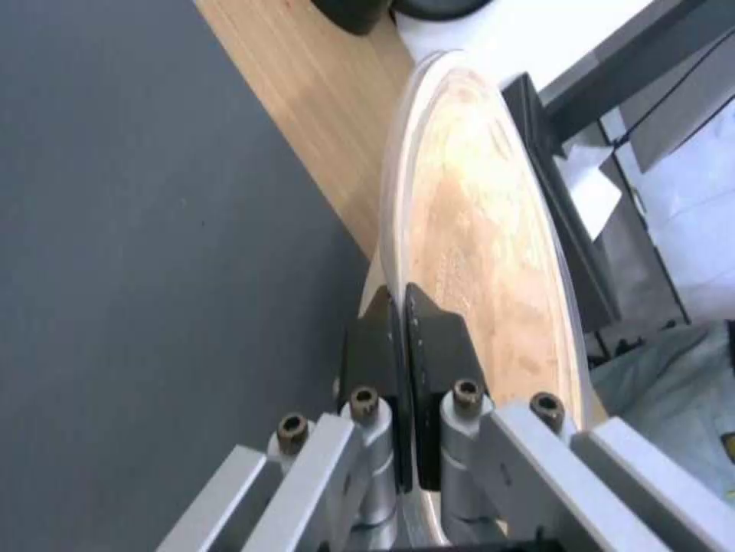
**quick check: the spot at (650, 185) or the spot at (511, 336) closer to cam?**
The spot at (511, 336)

**The spot at (296, 247) vs the spot at (113, 461): how much deeper into the scene is the first? No need to be exact. Say it as you would aloud.**
Nine centimetres

**Work out how far the spot at (664, 235) is from the camera's viewpoint. No need to be exact. Say it as you would aloud.**
Two hundred twenty-four centimetres

**What's the camera's distance to the spot at (266, 318)? No need to be exact. Say it as you would aloud.**
Nineteen centimetres

**How far away from the viewer does the spot at (327, 190) sit? No need to be exact. Say it as you would aloud.**
Twenty-six centimetres

**Could you tell me how far apart the spot at (511, 336) and the spot at (113, 461) really are? No need to be exact. Say it as you would aloud.**
Twenty centimetres

